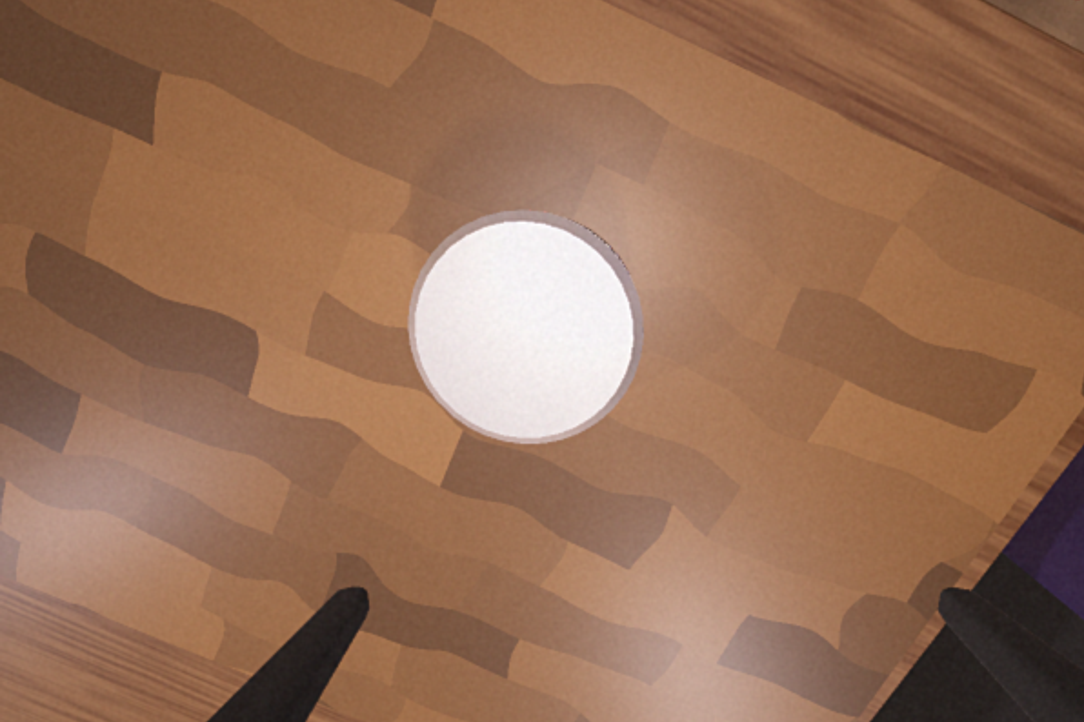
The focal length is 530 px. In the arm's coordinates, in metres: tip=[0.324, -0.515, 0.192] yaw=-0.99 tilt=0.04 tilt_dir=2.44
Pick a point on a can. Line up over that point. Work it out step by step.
Can: pixel (526, 326)
Where the gripper would land: (628, 389)
Error right in the picture ~ -0.037 m
Error up in the picture ~ 0.034 m
Picture right, in the arm's axes = (cos(yaw), sin(yaw)) = (cos(-0.99), sin(-0.99)) = (0.549, -0.836)
Picture up, in the arm's axes = (-sin(yaw), cos(yaw)) = (0.836, 0.549)
Move = error right * picture right + error up * picture up = -0.037 * (0.549, -0.836) + 0.034 * (0.836, 0.549) = (0.008, 0.050) m
Goal = tip + move = (0.324, -0.515) + (0.008, 0.050) = (0.332, -0.465) m
Length of the move = sqrt(0.008**2 + 0.050**2) = 0.051 m
Lined up already (within 0.02 m)? 0.051 >= 0.02, so no
